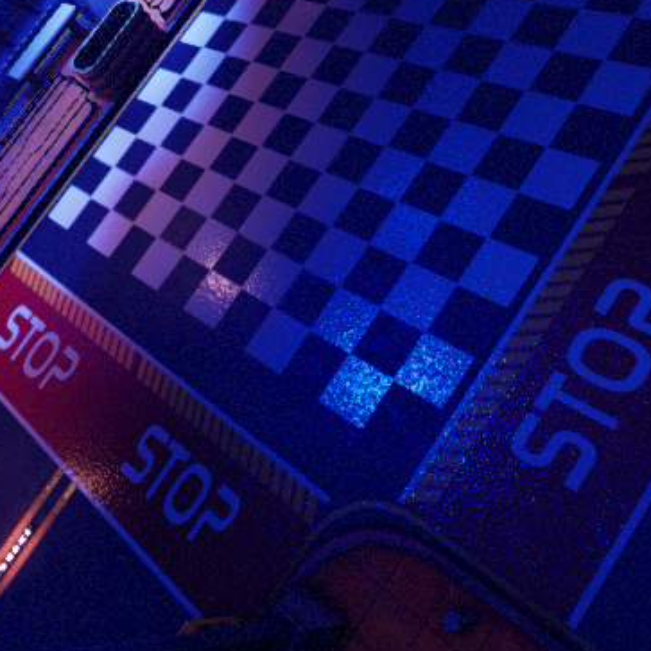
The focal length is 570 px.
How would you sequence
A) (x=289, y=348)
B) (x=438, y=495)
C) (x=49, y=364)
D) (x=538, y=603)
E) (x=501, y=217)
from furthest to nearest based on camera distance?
(x=49, y=364) > (x=289, y=348) > (x=501, y=217) > (x=438, y=495) > (x=538, y=603)

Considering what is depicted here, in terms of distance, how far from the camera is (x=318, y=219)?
10.7 metres

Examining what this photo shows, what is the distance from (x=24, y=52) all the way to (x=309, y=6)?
321 inches

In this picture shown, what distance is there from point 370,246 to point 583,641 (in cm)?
657

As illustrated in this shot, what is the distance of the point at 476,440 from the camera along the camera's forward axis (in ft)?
26.1

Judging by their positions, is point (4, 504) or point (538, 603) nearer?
point (538, 603)

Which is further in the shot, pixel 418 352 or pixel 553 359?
pixel 418 352

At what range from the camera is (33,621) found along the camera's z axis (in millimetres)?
9900

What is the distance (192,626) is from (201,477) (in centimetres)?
387

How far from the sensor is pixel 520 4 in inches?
422

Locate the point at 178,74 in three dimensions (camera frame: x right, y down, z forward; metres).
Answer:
(-3.54, -6.06, 14.34)

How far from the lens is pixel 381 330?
928cm

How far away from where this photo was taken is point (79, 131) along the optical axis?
14.7 m

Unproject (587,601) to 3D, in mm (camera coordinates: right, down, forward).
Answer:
(3163, 3339, 6667)

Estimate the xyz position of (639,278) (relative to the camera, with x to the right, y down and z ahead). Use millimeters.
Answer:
(4404, -637, 7888)

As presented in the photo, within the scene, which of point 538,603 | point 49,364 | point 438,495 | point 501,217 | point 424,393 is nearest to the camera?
point 538,603

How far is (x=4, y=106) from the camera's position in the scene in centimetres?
1677

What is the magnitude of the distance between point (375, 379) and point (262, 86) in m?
7.51

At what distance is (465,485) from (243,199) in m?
7.13

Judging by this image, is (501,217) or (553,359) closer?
(553,359)

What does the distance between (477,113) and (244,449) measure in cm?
707

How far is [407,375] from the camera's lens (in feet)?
28.8

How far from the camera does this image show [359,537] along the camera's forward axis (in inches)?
312
